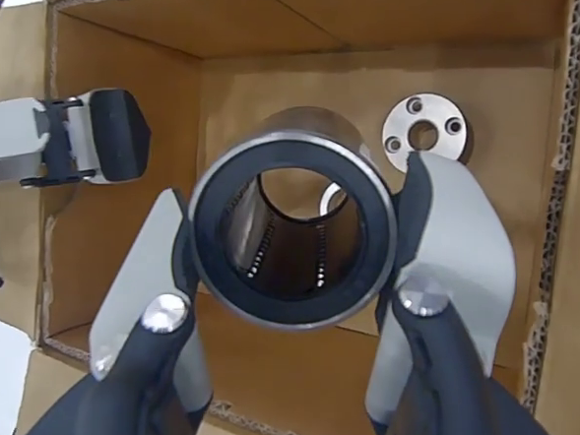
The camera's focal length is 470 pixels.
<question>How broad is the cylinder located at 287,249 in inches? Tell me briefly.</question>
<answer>Somewhere near 1.9 inches.</answer>
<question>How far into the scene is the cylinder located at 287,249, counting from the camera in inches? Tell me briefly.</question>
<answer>Around 5.5 inches.</answer>
